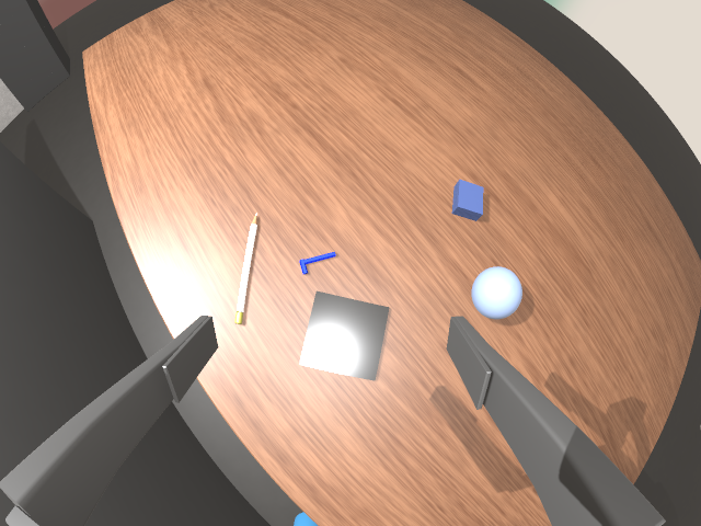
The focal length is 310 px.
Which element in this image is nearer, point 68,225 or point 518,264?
point 518,264

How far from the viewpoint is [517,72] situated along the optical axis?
1.625 feet

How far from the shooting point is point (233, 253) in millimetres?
318

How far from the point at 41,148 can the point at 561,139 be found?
2.282m

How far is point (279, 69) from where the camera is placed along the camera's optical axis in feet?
1.375

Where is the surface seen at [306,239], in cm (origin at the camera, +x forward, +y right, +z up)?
(33.1, -4.8, 2.6)

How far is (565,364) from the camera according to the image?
1.022 ft

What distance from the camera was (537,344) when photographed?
1.040ft

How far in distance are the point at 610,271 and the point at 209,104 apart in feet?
2.215

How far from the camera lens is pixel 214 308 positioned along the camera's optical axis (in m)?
0.297

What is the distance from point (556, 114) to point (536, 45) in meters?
2.182

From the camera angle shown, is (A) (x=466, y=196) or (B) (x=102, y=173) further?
(B) (x=102, y=173)

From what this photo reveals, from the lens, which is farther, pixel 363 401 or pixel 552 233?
pixel 552 233

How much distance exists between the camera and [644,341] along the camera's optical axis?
13.10 inches

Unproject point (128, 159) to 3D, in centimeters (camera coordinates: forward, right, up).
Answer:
(34.5, -32.2, 15.0)

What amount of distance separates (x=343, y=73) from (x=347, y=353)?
413 millimetres

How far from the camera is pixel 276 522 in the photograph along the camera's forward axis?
689mm
